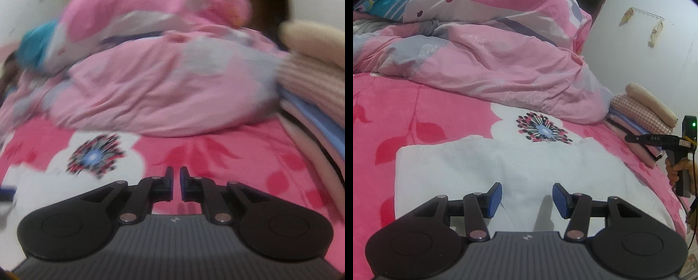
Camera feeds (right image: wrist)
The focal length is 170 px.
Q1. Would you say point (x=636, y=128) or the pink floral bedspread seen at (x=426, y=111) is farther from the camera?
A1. point (x=636, y=128)

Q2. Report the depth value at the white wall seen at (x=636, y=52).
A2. Depth: 119 cm.

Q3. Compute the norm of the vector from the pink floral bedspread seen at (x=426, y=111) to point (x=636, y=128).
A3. My estimate is 65 cm.

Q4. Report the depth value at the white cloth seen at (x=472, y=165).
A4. Somewhere near 16 cm.

